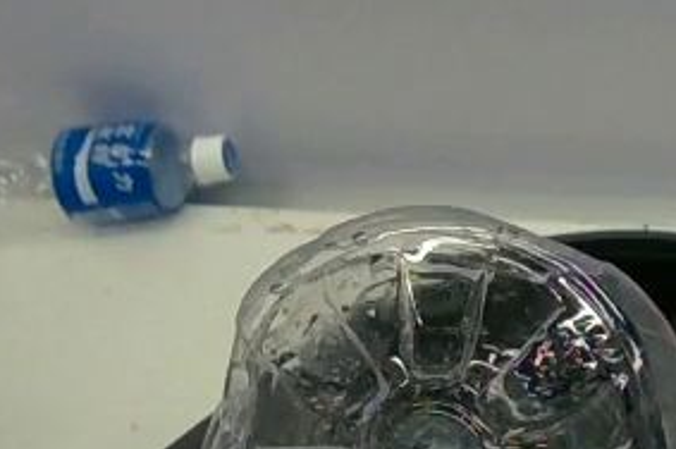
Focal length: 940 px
Can I get the width of the blue label? A rough figure will do.
=> About 0.08m, judging by the image.
Estimate the distance between the camera and the blue label. A rough figure will do.
=> About 0.61m from the camera.
